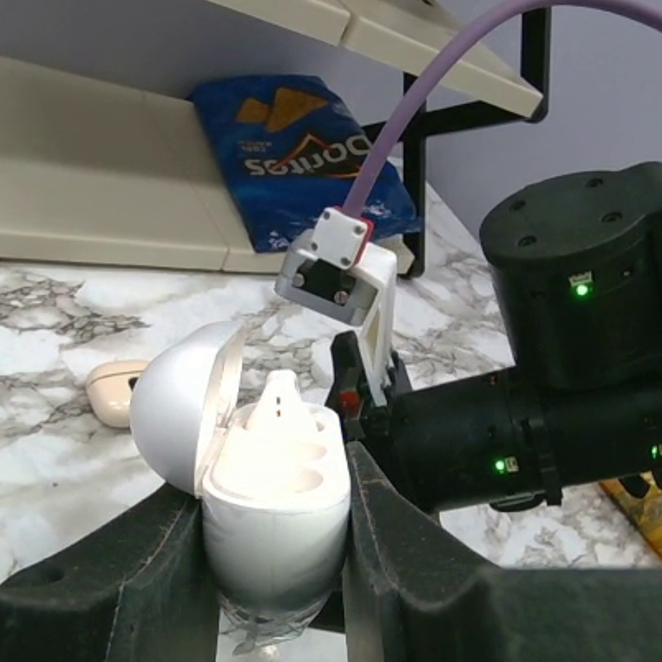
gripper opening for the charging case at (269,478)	1.9 inches
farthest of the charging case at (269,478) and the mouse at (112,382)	the mouse
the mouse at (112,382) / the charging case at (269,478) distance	12.6 inches
